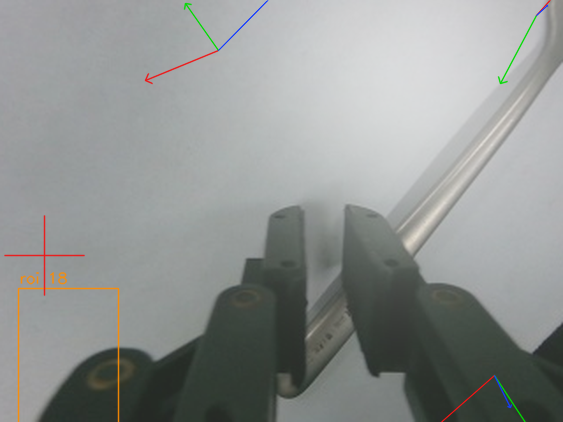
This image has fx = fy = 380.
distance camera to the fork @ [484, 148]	11.0 centimetres
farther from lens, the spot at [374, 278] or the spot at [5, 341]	The spot at [5, 341]
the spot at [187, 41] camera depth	10.3 centimetres
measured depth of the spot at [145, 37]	10.2 centimetres
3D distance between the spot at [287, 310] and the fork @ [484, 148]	7.8 centimetres
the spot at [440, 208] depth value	11.3 centimetres
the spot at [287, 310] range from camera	7.3 centimetres
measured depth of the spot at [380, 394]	12.4 centimetres
